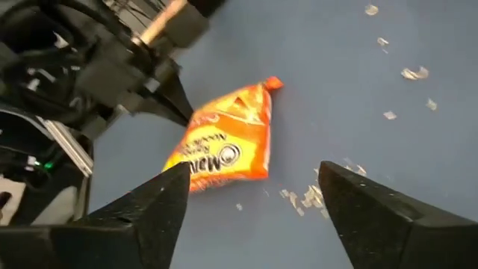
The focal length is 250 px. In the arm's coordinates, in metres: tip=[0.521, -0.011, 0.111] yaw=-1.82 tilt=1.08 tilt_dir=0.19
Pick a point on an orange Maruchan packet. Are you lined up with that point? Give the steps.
Orange Maruchan packet: pixel (222, 146)
Where the gripper would land, going straight down: (339, 218)
Error right in the image ≈ -0.075 m
Error up in the image ≈ 0.064 m
Image right, in the arm's axes = (cos(yaw), sin(yaw)) = (cos(-1.82), sin(-1.82)) = (-0.247, -0.969)
Image up, in the arm's axes = (-sin(yaw), cos(yaw)) = (0.969, -0.247)
Move = error right × image right + error up × image up = -0.075 × (-0.247, -0.969) + 0.064 × (0.969, -0.247) = (0.081, 0.057) m
Goal = tip + move = (0.521, -0.011) + (0.081, 0.057) = (0.602, 0.046) m
Length of the move = √(0.081² + 0.057²) = 0.099 m
Lined up (within 0.02 m)? 0.099 ≥ 0.02, so no
